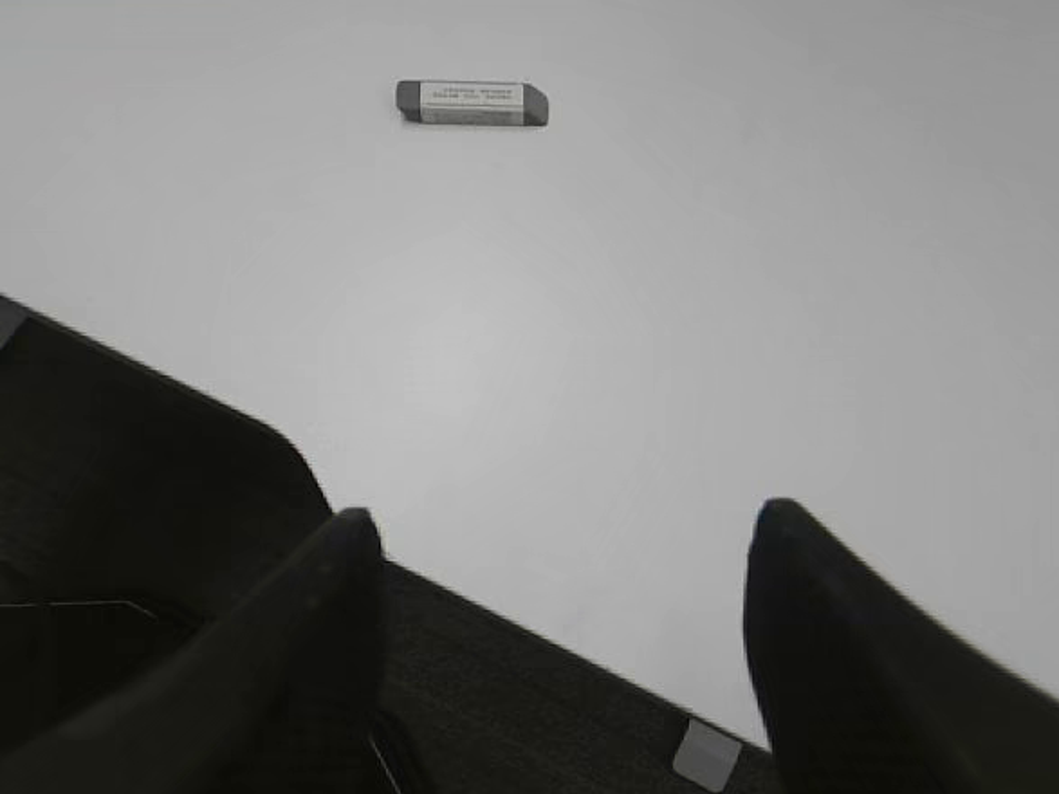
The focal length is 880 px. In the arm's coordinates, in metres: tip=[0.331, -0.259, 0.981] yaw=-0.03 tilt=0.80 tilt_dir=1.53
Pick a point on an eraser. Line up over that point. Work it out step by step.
Eraser: pixel (473, 101)
Spot straight below the gripper: (545, 717)
Offset right in the image ≈ -0.034 m
Offset up in the image ≈ 0.230 m
Image right, in the arm's axes = (cos(yaw), sin(yaw)) = (cos(-0.03), sin(-0.03)) = (1.000, -0.030)
Image up, in the arm's axes = (-sin(yaw), cos(yaw)) = (0.030, 1.000)
Move = offset right × image right + offset up × image up = -0.034 × (1.000, -0.030) + 0.230 × (0.030, 1.000) = (-0.027, 0.231) m
Goal = tip + move = (0.331, -0.259) + (-0.027, 0.231) = (0.304, -0.028) m
Length of the move = √((-0.027)² + 0.231²) = 0.233 m
Lined up already (within 0.02 m)? 0.233 ≥ 0.02, so no
